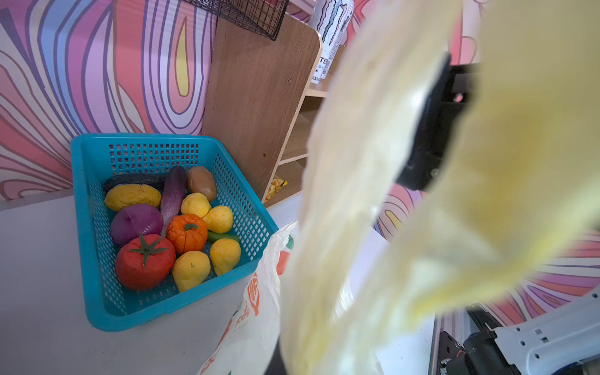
Between the surface at [210, 162] and the surface at [214, 99], the distance is 147 mm.
From the surface at [427, 332] to the surface at [464, 363] it is 127 mm.
From where the picture was taken, the surface at [202, 209] is about 440 mm away.
In the real scene, the surface at [153, 248] and the surface at [164, 93] are separated by 324 mm, point to point.
The photo places the surface at [153, 248] at a depth of 327 mm.
The surface at [214, 99] is at a depth of 520 mm.
The depth of the surface at [210, 162] is 545 mm.
The nearer to the camera, of the surface at [427, 332] and the surface at [464, 363], is the surface at [464, 363].
